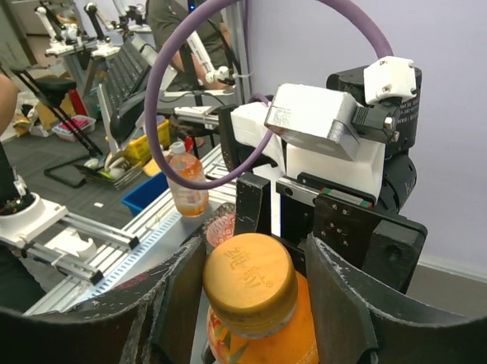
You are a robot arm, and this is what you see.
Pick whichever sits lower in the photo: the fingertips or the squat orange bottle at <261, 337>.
The squat orange bottle at <261, 337>
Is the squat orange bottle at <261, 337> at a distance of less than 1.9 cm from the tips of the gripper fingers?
No
